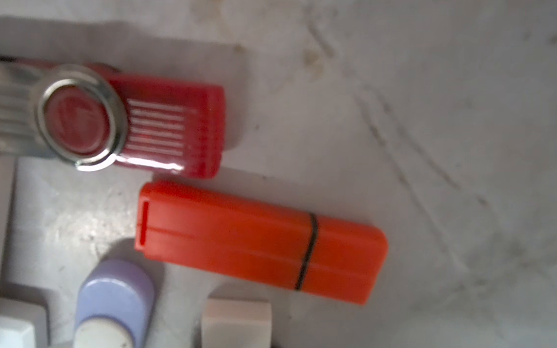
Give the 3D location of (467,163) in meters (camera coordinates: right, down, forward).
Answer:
(0.040, -0.002, 0.077)

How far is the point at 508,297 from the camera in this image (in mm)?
90

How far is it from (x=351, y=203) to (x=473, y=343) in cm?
5.3

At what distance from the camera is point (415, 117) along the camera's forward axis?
0.239 feet

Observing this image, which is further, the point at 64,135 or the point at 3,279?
the point at 3,279

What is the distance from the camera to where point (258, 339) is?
3.29 inches

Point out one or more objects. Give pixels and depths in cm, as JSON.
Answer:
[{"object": "pinched white usb flash drive", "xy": [235, 330], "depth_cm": 8.2}, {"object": "marble tabletop", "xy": [484, 144], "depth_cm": 7.6}, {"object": "orange capped drive", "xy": [260, 240], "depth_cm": 7.2}, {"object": "lilac-and-white drive", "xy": [109, 337], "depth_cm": 7.7}]

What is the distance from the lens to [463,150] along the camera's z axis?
76mm

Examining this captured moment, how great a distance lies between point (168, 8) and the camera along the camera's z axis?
0.205ft

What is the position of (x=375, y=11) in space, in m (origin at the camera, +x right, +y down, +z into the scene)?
(0.018, -0.028, 0.065)

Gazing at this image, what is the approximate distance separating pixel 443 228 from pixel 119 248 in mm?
79

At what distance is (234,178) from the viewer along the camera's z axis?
75mm

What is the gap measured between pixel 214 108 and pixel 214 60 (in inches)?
0.43

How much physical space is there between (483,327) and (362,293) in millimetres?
39

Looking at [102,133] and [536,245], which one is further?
[536,245]

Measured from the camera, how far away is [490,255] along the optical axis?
8.5 centimetres

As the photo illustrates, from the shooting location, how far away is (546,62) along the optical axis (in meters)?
0.071
